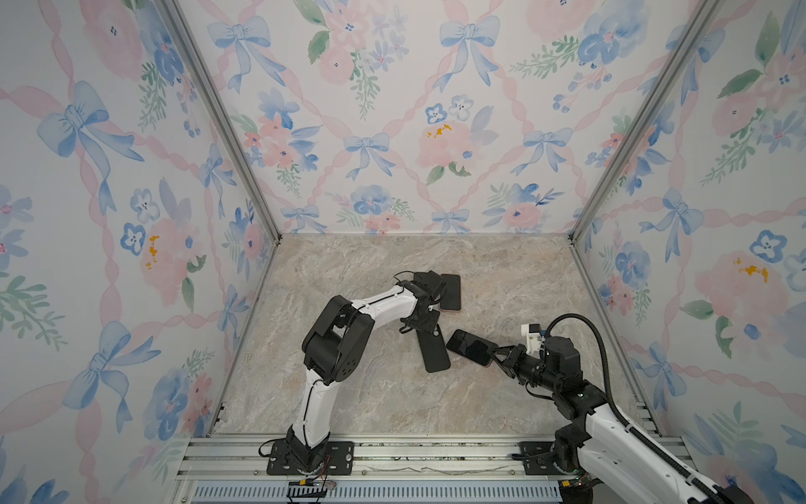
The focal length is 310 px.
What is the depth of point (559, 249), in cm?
119.5
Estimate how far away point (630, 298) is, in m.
0.97
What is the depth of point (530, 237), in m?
1.24
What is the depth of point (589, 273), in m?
1.19
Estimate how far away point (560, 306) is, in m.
1.03
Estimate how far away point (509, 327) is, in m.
0.99
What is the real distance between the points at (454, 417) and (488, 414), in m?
0.09
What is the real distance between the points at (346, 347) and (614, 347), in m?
0.85
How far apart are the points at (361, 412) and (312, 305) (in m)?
0.39
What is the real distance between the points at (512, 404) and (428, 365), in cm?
24.5
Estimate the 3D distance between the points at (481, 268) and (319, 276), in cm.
58.2
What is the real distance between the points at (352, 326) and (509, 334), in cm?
60.5
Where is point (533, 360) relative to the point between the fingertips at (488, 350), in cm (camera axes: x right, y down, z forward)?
7.9, -0.3, -10.0
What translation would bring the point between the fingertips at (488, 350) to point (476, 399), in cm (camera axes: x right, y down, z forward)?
-2.7, 13.8, 2.2
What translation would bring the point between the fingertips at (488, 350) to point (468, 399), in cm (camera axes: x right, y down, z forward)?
-4.9, 13.8, 2.4
